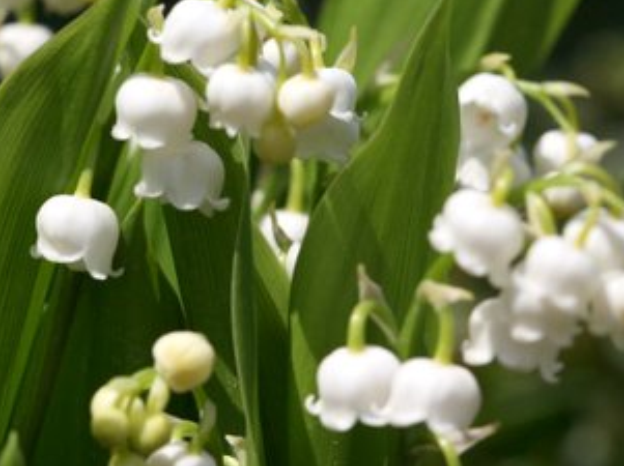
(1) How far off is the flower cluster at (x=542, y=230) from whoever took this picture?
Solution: I'd say 0.25 m.
